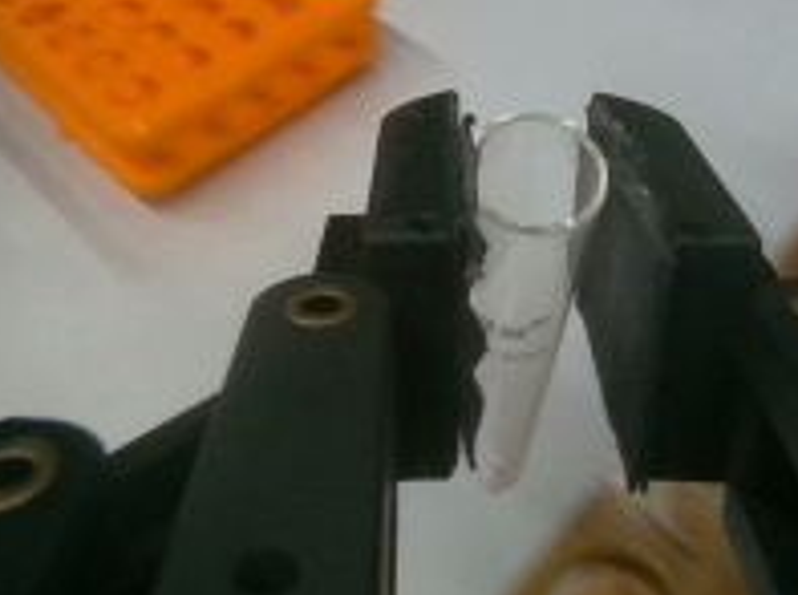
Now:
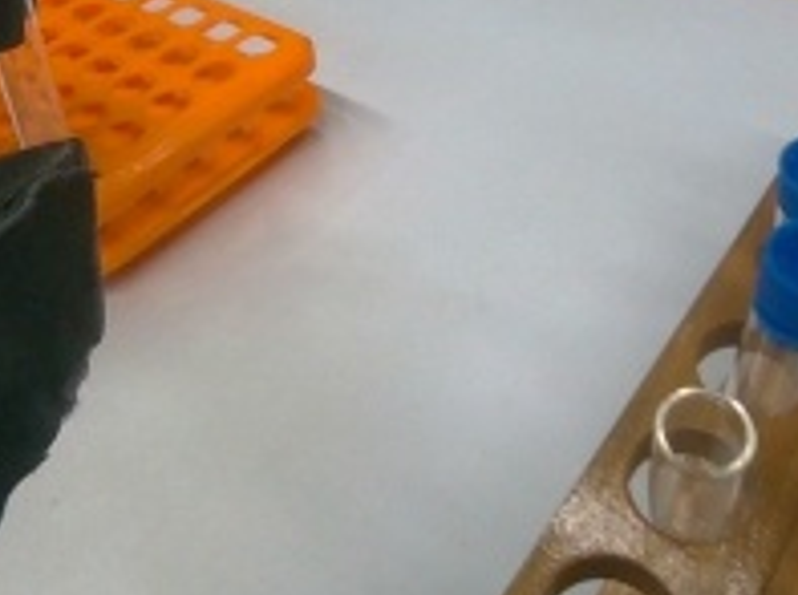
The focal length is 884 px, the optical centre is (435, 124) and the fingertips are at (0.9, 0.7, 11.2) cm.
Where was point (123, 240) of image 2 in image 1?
[178, 163]
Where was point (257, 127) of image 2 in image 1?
[317, 60]
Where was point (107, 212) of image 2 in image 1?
[166, 136]
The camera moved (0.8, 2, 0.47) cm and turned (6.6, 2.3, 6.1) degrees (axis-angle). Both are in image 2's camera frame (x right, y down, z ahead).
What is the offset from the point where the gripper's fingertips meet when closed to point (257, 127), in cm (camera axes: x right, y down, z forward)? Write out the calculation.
In image 1: (317, 60)
Lens distortion: small
Without the rotation = (317, 60) rotated by (-6.6, -2.3, -6.1) degrees = (280, 177)
Disparity in y = 177 − 127 = 50 px
Pixels from centre = 177 − 124 = 53 px
Depth = (focal length × move down − pixels from centre × move ahead) ÷ disparity = (884 × 2 − 53 × 0.47) ÷ 50 = (1768 − 24.91) ÷ 50 = 1743.09 ÷ 50 = 34.9 cm
Right of the camera = (x − centre x) × depth ÷ focal length = (257 − 435) × 34.9 ÷ 884 = -7.0 cm
Down from the camera = (y − centre y) × depth ÷ focal length = (127 − 124) × 34.9 ÷ 884 = 0.1 cm
From the fingertips = (right, down, depth) − fingertips = (-7.0, 0.1, 34.9) − (0.9, 0.7, 11.2) = (-7.9, -0.6, 23.7) cm
Between the fingers? no
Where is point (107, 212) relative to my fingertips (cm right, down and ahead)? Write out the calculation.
In image 1: (166, 136)
Lens distortion: small
Without the rotation = (166, 136) rotated by (-6.6, -2.3, -6.1) degrees = (132, 270)
Disparity in y = 270 − 212 = 58 px
Pixels from centre = 270 − 124 = 146 px
Depth = (focal length × move down − pixels from centre × move ahead) ÷ disparity = (884 × 2 − 146 × 0.47) ÷ 58 = (1768 − 68.62) ÷ 58 = 1699.38 ÷ 58 = 29.3 cm
Right of the camera = (x − centre x) × depth ÷ focal length = (107 − 435) × 29.3 ÷ 884 = -10.9 cm
Down from the camera = (y − centre y) × depth ÷ focal length = (212 − 124) × 29.3 ÷ 884 = 2.9 cm
From the fingertips = (right, down, depth) − fingertips = (-10.9, 2.9, 29.3) − (0.9, 0.7, 11.2) = (-11.8, 2.2, 18.1) cm
Between the fingers? no
